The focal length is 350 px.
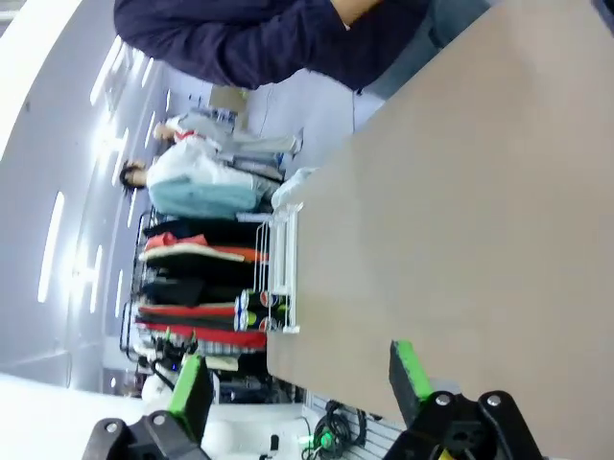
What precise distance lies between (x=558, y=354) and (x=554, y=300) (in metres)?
0.065

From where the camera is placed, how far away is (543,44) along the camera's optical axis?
0.345 meters

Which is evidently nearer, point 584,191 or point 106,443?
point 106,443

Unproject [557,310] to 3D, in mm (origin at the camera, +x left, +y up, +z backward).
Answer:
(-301, -81, -329)

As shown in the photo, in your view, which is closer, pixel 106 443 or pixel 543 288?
pixel 106 443

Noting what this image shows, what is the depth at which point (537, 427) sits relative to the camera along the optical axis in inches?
12.31

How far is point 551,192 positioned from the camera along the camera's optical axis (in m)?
0.357

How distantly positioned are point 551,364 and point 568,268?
115mm

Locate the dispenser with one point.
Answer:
(284,259)

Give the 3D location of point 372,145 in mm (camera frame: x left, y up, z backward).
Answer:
(-172, 233, -819)

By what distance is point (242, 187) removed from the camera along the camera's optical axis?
176.0 cm

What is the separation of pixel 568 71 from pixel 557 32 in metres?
0.066

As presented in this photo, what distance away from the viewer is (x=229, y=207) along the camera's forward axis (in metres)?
1.780

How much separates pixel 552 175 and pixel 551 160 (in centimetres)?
2.1

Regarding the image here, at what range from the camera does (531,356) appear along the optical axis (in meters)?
0.358

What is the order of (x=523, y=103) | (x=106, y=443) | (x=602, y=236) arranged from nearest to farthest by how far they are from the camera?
(x=106, y=443)
(x=602, y=236)
(x=523, y=103)

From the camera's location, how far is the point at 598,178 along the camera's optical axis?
0.281m

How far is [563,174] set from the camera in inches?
13.18
